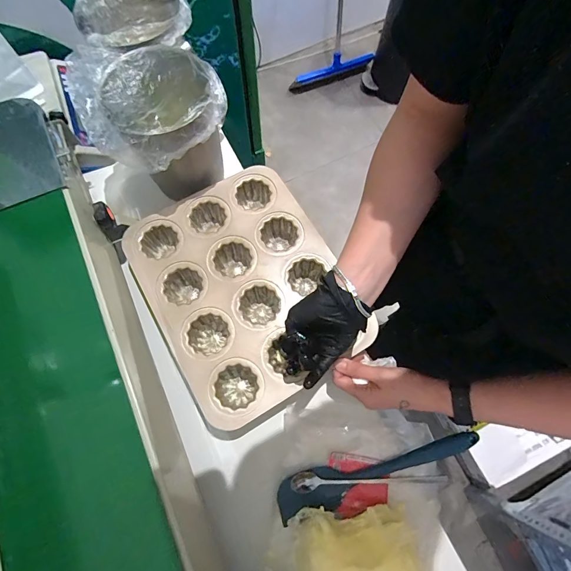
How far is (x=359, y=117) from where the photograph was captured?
1504 mm

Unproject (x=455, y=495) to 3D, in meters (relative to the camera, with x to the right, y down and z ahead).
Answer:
(0.556, 0.687, 1.095)

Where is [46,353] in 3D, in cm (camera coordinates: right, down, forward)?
(-43.0, 12.2, 60.1)

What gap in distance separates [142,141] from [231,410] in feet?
1.125

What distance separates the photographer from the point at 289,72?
5.090ft

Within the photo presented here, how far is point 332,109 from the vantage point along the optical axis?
152.5 cm

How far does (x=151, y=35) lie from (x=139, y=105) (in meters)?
0.110

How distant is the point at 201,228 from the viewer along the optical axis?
0.541 metres

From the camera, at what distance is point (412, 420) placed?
18.00 inches

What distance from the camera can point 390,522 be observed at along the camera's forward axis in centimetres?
38.3

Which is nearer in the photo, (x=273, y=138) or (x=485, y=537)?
(x=485, y=537)

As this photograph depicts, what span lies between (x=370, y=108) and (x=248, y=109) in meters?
0.796

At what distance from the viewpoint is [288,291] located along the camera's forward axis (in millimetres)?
464

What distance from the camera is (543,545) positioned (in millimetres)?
806

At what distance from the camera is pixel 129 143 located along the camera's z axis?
400 millimetres

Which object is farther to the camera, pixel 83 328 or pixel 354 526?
pixel 83 328

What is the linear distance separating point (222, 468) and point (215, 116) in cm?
45.4

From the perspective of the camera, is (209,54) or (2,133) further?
(209,54)

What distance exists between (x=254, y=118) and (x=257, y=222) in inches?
25.68

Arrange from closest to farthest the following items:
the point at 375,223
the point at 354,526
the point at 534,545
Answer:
the point at 375,223 → the point at 354,526 → the point at 534,545

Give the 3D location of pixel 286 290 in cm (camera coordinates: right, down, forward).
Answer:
(0.1, 0.7, 46.4)

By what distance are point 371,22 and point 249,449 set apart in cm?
189.3

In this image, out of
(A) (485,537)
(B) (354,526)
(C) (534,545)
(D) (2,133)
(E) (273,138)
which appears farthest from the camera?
(E) (273,138)
